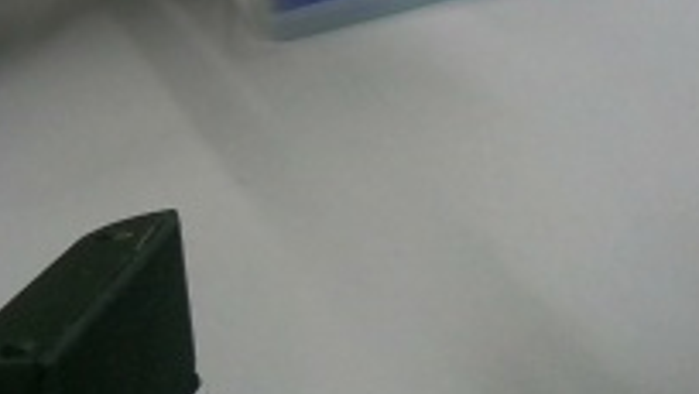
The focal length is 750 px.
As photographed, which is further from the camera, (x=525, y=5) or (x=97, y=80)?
(x=97, y=80)

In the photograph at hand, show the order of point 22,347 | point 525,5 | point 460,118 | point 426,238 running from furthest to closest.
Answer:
point 525,5
point 460,118
point 426,238
point 22,347

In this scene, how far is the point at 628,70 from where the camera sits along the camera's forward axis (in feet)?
0.677

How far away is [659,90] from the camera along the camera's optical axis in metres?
0.198

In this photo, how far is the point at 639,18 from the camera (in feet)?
0.714

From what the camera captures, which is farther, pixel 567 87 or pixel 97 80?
pixel 97 80

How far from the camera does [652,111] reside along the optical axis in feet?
0.639

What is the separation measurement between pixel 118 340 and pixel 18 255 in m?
0.169

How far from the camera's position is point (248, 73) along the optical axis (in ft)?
0.835

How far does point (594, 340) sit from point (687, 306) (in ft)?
0.071

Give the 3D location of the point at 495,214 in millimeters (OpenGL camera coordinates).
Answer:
(38, -5, -190)

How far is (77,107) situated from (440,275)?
6.07 inches

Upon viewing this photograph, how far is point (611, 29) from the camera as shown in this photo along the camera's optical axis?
21.8 cm

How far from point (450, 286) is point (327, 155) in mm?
61

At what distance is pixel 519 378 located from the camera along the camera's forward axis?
16.0 centimetres

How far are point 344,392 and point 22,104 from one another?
0.178 metres

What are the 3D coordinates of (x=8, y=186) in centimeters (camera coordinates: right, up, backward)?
(-11.2, 0.3, -25.6)

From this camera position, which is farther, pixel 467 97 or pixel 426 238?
pixel 467 97

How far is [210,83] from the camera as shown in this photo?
0.844ft

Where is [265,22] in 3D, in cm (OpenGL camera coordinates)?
(-2.8, 6.0, -26.9)

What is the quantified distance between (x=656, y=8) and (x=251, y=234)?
0.441ft

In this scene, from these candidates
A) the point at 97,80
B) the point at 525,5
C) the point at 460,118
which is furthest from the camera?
the point at 97,80

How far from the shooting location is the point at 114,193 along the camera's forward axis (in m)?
0.238
